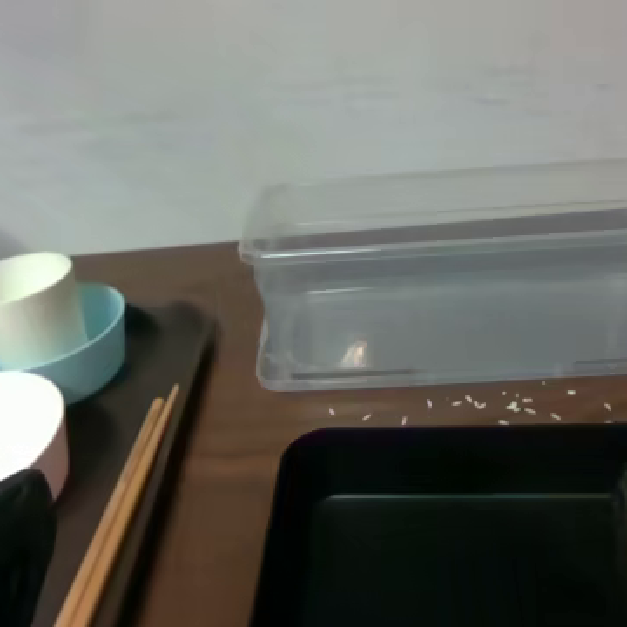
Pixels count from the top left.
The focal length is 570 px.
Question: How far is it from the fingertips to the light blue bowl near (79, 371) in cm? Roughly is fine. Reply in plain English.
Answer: Straight-line range from the fingertips to the light blue bowl: 33 cm.

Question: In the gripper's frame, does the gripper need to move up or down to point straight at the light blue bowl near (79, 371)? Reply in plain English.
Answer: In the end effector's frame, the vertical direction toward the light blue bowl near (79, 371) is down.

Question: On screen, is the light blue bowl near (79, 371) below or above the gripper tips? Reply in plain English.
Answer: In the image, the light blue bowl near (79, 371) is above the gripper tips.

